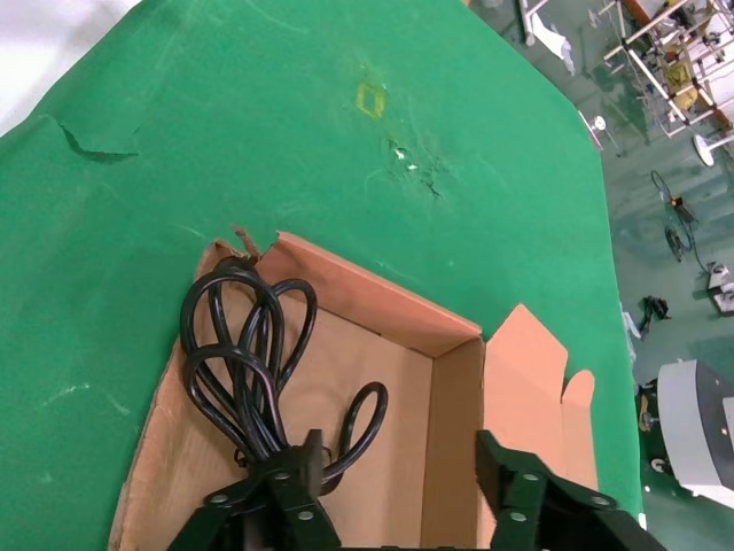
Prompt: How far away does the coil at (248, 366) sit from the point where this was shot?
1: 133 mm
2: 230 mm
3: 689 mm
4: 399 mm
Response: 2

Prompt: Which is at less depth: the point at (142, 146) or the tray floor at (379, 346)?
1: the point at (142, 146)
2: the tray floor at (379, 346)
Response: 1

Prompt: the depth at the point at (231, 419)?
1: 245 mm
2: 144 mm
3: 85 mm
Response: 1

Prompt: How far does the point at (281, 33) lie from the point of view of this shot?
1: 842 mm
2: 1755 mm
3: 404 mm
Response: 3

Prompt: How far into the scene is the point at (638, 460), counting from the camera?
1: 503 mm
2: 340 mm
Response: 1

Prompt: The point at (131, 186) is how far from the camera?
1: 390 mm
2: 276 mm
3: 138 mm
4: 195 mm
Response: 2

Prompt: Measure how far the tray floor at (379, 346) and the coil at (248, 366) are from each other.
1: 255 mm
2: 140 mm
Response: 2

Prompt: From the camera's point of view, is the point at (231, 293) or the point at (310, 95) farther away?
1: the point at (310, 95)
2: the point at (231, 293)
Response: 1

